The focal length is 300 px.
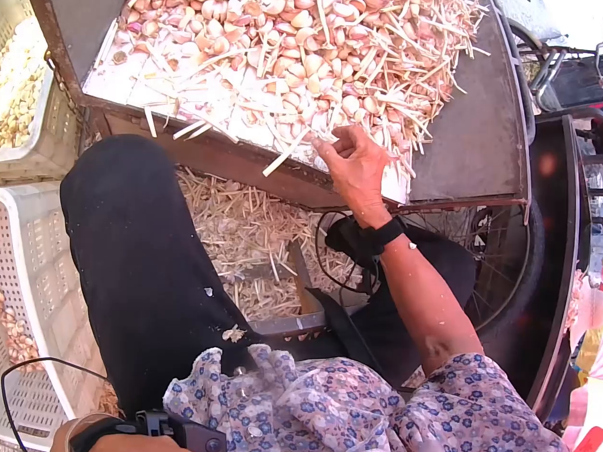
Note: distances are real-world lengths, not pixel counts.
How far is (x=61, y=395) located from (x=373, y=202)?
563 mm

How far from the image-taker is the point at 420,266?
1.054 ft

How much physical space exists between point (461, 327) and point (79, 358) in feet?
2.162

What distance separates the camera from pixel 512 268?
0.602 m

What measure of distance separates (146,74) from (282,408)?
1.292ft

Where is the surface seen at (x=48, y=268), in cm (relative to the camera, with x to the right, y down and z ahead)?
(-42.0, 6.6, 35.0)

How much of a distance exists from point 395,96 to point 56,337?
0.719m

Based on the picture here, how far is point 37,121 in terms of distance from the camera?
27.5cm

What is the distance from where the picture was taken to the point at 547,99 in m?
4.482

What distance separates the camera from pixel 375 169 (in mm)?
341

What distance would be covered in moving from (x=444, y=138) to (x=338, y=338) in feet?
1.312

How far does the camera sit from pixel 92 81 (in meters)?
0.265

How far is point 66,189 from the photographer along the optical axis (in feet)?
0.694

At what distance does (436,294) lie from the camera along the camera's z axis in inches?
12.16

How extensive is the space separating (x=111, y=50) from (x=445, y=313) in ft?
1.717

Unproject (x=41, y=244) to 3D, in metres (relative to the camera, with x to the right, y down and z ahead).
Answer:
(-0.416, 0.025, 0.334)

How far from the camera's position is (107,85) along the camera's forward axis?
277 mm

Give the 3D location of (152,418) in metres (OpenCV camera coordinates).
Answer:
(-0.089, 0.116, 0.133)
